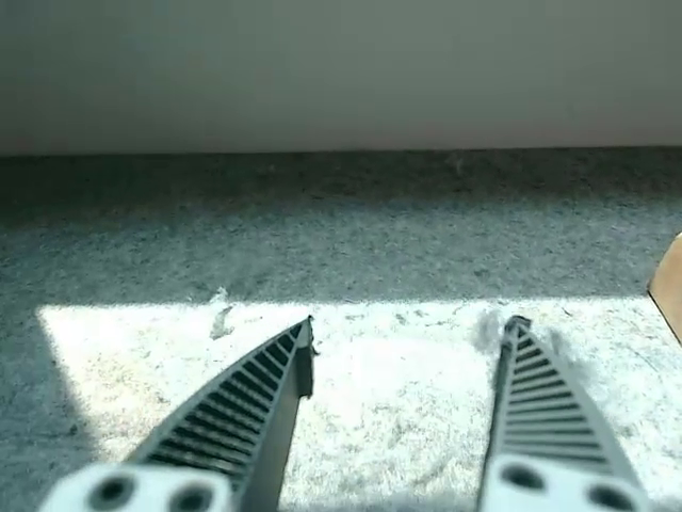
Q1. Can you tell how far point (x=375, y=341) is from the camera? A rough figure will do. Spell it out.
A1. thirty-one centimetres

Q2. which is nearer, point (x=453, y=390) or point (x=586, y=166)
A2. point (x=453, y=390)

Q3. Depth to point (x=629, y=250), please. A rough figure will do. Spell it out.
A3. thirty-seven centimetres

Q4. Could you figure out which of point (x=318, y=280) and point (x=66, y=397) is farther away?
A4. point (x=318, y=280)

